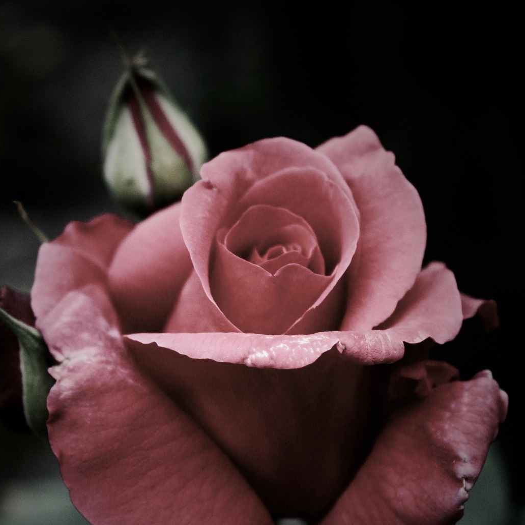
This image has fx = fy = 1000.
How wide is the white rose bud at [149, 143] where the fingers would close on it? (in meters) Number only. 0.020
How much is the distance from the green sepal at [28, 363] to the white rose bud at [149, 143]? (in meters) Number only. 0.056
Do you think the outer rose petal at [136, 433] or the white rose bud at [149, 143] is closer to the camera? outer rose petal
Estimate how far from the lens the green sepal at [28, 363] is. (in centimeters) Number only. 17.1
